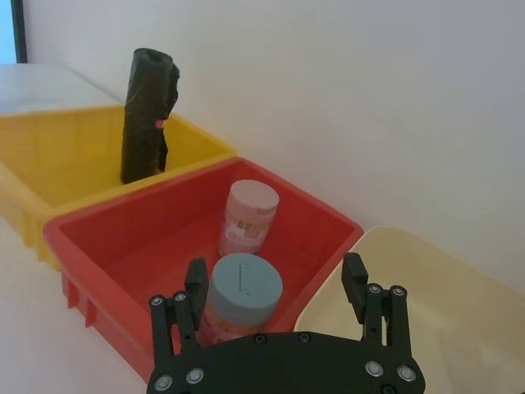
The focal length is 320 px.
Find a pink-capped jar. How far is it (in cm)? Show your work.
Pixel: (252, 203)
Opposite edges: (224, 214), (269, 227)
Size in pixels = sqrt((269 - 224)**2 + (227 - 214)**2) = 47 px
True size ~ 4.6 cm
Distance from the camera = focal length * true size / size in pixels = 320 * 4.6 / 47 = 31.3 cm
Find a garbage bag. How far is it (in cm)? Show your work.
Pixel: (152, 98)
Opposite edges: (124, 114), (164, 120)
Size in pixels = sqrt((164 - 124)**2 + (120 - 114)**2) = 40 px
True size ~ 4.4 cm
Distance from the camera = focal length * true size / size in pixels = 320 * 4.4 / 40 = 35.2 cm
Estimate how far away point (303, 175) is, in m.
0.46
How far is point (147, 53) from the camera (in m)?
0.34
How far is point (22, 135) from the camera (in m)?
0.35
